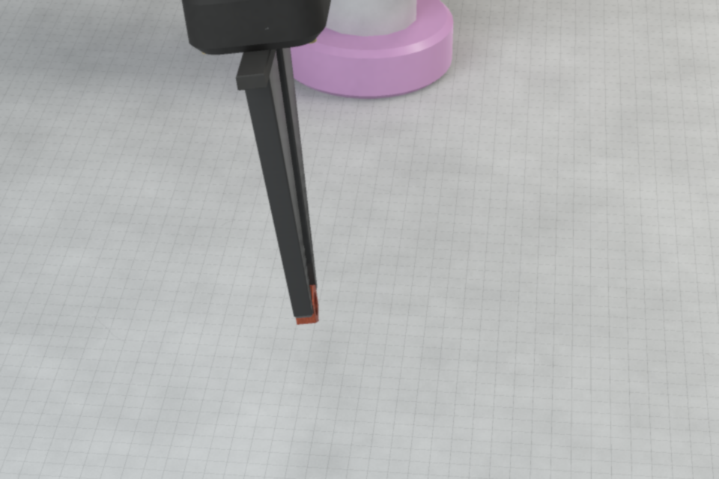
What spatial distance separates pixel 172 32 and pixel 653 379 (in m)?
0.492

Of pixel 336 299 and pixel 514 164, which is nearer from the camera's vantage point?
pixel 336 299

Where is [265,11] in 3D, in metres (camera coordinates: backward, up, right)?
(-0.819, 0.089, -0.037)

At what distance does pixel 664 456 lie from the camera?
3.420 ft

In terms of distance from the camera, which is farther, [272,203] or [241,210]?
[241,210]

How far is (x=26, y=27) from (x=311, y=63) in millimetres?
219

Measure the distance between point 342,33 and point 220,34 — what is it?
542mm

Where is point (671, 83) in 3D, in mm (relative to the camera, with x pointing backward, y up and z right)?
(-1383, 102, 205)

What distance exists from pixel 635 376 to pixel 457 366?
0.304 feet

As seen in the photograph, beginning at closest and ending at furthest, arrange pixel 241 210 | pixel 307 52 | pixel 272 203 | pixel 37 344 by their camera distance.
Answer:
pixel 272 203
pixel 37 344
pixel 241 210
pixel 307 52

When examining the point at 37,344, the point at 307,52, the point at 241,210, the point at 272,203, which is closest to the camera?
the point at 272,203

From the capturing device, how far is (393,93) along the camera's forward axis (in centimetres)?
135.7

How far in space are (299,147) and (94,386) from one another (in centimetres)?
25.0

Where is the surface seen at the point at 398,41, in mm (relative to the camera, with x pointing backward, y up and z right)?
(-1353, 127, 25)

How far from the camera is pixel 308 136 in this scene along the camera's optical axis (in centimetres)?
131.7

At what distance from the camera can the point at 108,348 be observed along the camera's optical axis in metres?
1.118

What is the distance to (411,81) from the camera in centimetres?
135.9

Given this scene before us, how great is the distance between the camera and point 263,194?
1.256m

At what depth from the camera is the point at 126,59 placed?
1.405 meters

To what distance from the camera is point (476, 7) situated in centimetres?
147.8

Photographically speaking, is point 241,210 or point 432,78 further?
point 432,78

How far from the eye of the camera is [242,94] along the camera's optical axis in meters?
1.364

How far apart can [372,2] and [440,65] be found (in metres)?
0.064
